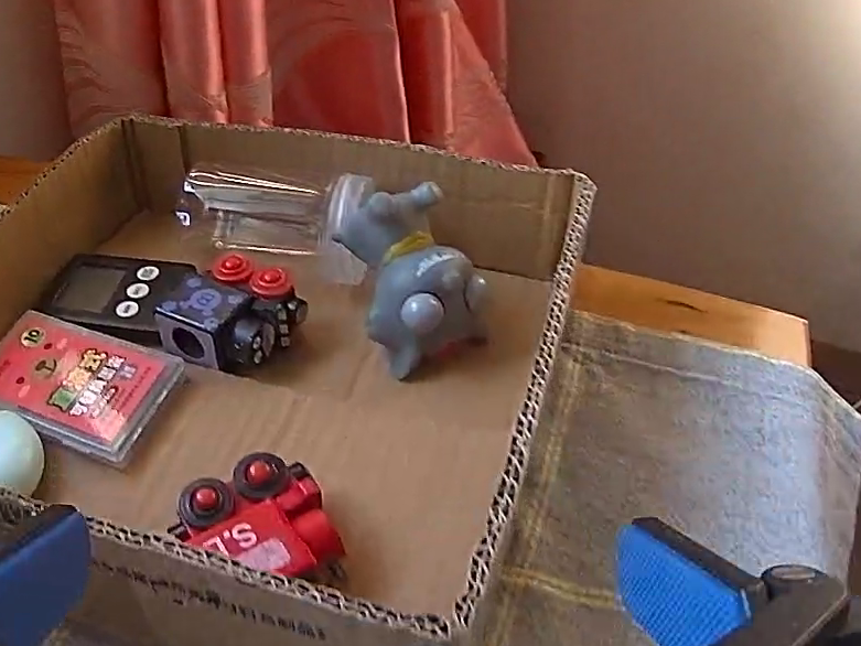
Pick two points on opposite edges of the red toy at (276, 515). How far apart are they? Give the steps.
Physical size ≈ 5.4 cm
Opposite edges: (187, 487), (340, 536)
Apparent size = sqrt((340 - 187)^2 + (536 - 487)^2) = 161 px
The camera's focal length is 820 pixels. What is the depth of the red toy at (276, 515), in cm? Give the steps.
Depth = focal length * physical size / apparent size = 820 * 5.4 / 161 = 27.5 cm
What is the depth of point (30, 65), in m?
0.588
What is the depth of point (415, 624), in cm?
19.4
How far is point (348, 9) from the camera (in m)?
0.685
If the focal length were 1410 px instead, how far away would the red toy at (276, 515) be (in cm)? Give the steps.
Depth = focal length * physical size / apparent size = 1410 * 5.4 / 161 = 47.3 cm
